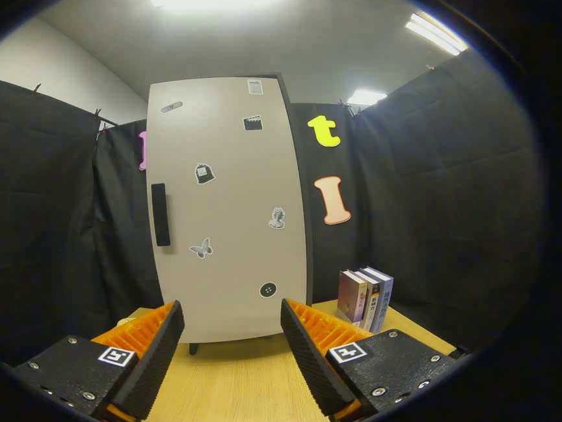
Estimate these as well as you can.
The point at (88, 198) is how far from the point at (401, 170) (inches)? I get 70.5 in.
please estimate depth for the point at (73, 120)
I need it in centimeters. Approximately 72.7 cm.
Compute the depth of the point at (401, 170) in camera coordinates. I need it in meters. About 1.004 m.
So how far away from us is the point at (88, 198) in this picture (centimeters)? It's 87.7 cm away.
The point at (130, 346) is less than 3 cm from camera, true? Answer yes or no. No
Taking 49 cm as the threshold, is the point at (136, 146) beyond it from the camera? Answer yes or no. Yes
